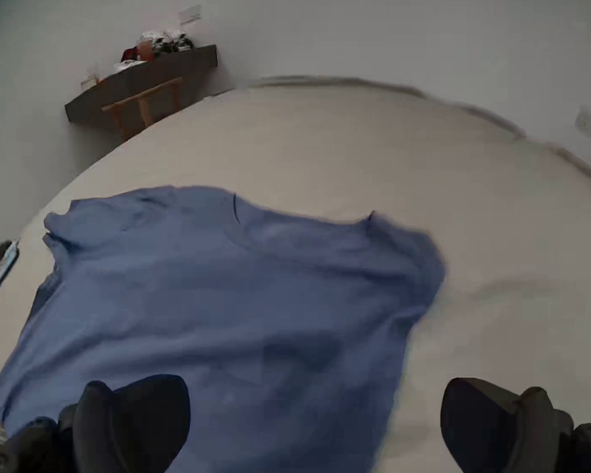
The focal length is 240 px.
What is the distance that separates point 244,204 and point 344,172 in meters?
0.142

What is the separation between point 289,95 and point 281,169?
0.519 meters

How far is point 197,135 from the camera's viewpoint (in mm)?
473

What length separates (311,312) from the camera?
169mm

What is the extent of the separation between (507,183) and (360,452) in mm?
492

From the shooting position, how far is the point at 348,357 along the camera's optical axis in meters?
0.144

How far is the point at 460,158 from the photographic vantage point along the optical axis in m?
0.383

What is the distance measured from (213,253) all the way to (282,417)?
15.3cm

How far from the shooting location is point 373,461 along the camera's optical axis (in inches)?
3.67

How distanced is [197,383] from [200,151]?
1.270ft

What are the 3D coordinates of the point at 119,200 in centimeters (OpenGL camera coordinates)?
(-26.8, 6.1, -30.6)

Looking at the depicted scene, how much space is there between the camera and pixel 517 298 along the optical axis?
0.163 meters

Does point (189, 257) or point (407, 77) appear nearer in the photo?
point (189, 257)

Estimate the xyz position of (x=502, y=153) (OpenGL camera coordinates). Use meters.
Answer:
(0.527, 0.238, -0.452)

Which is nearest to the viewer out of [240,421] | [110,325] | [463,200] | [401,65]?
[240,421]

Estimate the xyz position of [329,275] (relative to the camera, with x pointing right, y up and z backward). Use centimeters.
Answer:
(2.8, -3.2, -19.5)

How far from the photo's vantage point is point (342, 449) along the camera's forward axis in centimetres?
10.1

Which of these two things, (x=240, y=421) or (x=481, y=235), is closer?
(x=240, y=421)

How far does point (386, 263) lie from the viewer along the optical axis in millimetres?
199

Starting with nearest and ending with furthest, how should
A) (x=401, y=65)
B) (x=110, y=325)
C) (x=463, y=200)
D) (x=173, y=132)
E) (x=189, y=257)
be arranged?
(x=110, y=325) → (x=189, y=257) → (x=463, y=200) → (x=173, y=132) → (x=401, y=65)

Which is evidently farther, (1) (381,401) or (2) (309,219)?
(2) (309,219)

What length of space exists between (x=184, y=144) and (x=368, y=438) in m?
0.530

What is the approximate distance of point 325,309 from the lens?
170 millimetres
